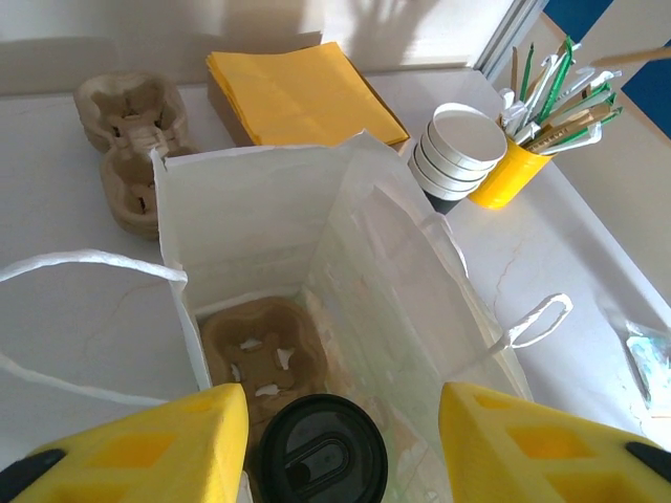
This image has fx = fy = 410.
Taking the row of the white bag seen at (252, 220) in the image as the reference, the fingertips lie below it.
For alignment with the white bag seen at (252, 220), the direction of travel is left.
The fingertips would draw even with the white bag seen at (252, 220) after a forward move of 18.6 cm.
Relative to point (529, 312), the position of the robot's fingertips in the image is lower.
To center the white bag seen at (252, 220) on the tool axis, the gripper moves 5.9 cm left and 2.8 cm down.
